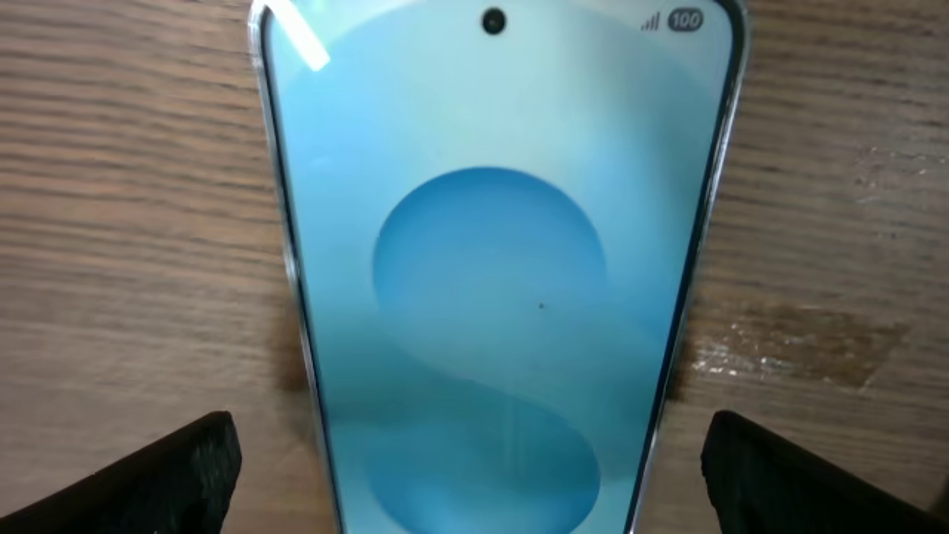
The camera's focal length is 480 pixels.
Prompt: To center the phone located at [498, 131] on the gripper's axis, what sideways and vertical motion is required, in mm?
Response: Move 5 mm to the right and 58 mm up.

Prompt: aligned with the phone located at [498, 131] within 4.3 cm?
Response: No

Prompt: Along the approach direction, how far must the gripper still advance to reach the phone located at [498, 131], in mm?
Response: About 8 mm along the axis.

